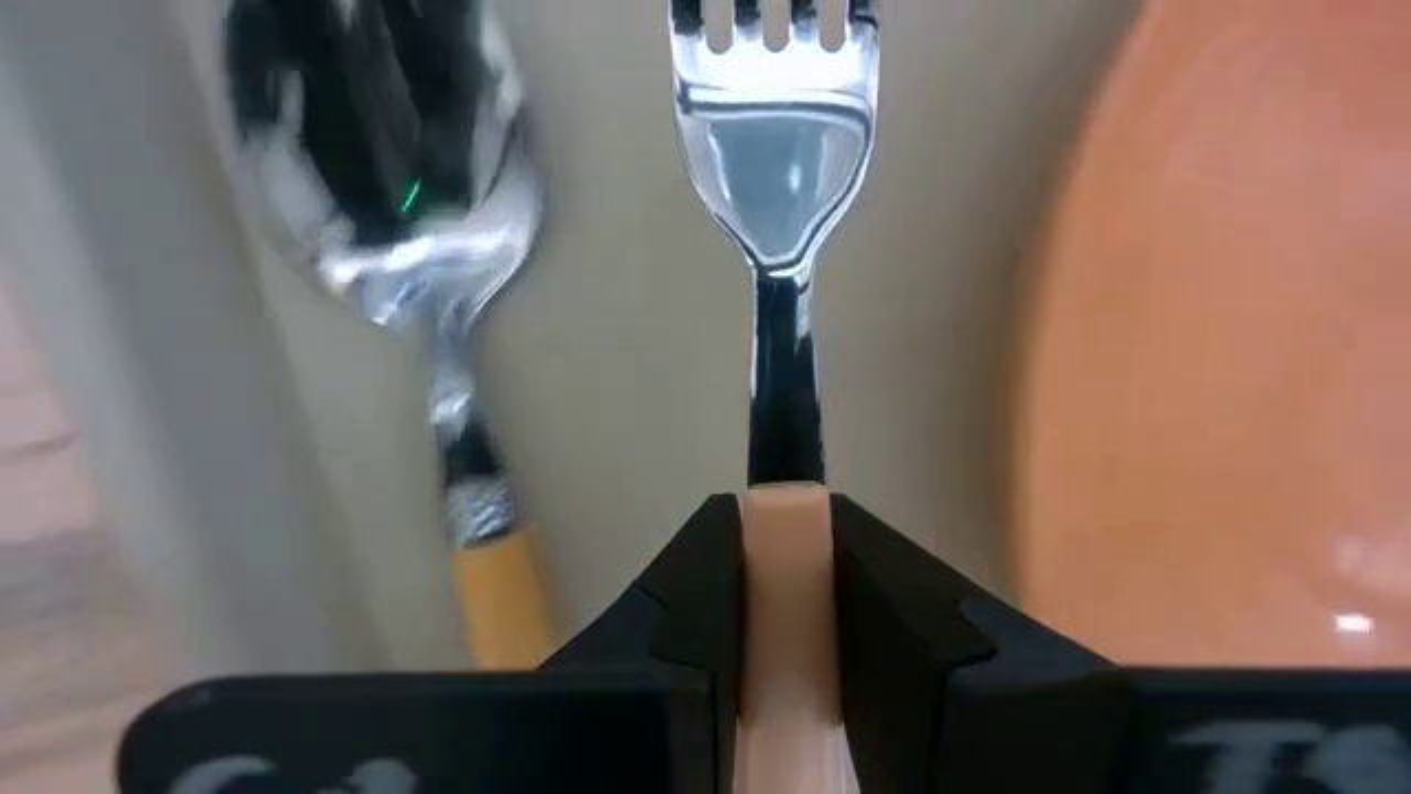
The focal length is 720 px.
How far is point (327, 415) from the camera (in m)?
0.121
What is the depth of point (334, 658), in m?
0.128
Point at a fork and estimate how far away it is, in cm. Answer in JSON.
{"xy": [777, 109], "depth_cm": 9.6}
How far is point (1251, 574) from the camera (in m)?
0.169
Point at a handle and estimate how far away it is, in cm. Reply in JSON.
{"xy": [497, 565], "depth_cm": 12.9}
